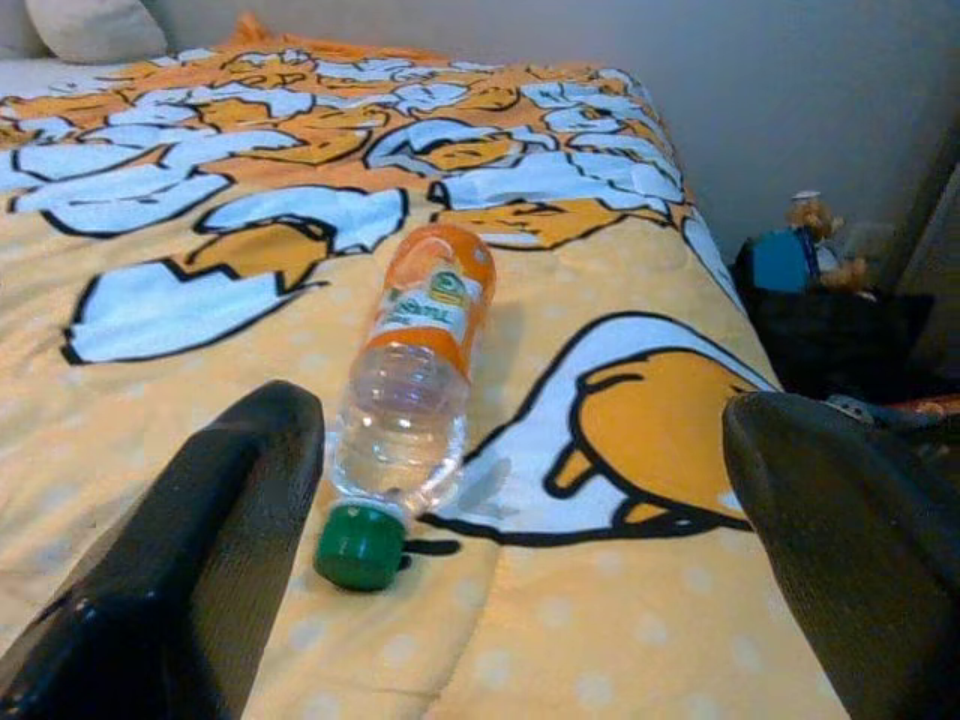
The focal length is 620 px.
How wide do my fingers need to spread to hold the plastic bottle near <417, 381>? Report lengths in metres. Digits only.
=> 0.053
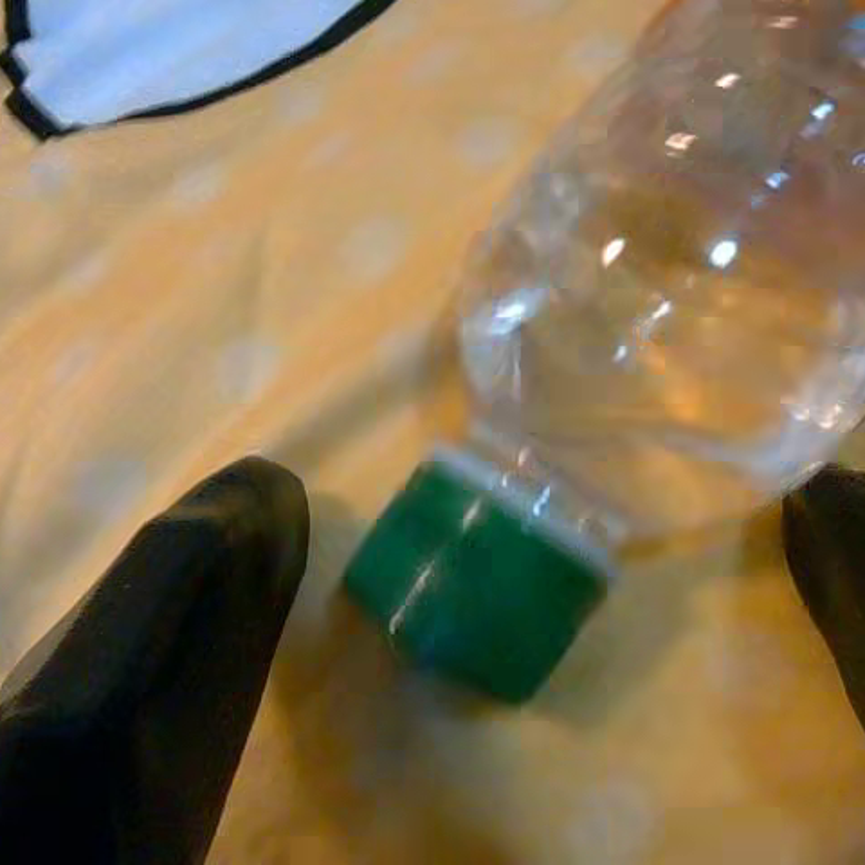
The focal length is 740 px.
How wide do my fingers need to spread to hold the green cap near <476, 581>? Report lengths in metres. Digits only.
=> 0.029
